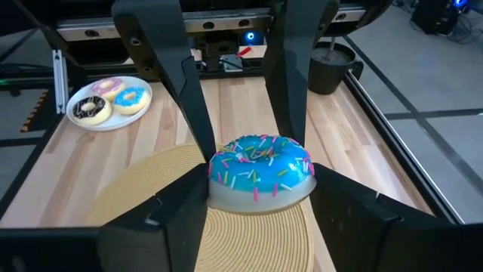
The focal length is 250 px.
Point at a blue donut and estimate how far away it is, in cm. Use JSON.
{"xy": [124, 102], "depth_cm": 56.2}
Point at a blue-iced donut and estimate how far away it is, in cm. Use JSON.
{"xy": [260, 172], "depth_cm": 8.7}
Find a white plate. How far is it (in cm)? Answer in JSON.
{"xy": [118, 121], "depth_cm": 55.3}
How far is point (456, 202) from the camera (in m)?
1.355
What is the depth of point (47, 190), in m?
0.438
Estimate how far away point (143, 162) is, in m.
0.483
